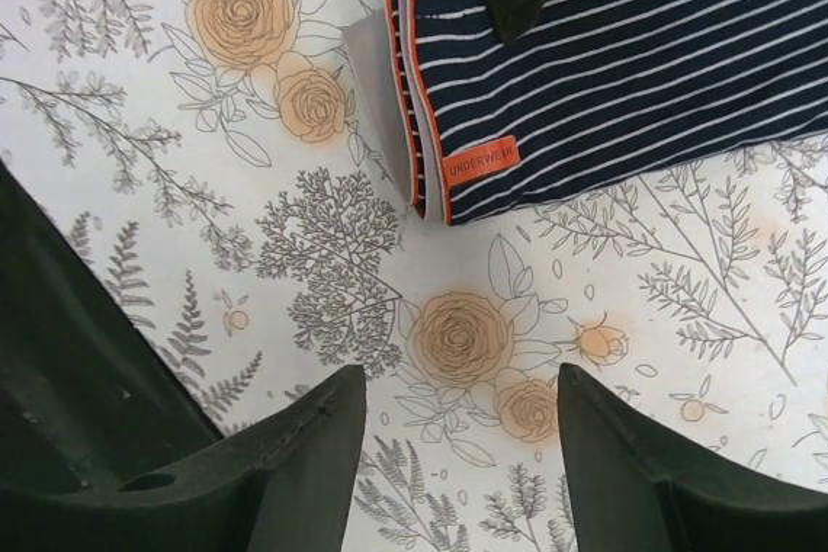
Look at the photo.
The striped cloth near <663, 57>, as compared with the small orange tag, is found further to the right in the image.
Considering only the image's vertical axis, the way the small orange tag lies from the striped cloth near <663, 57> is down.
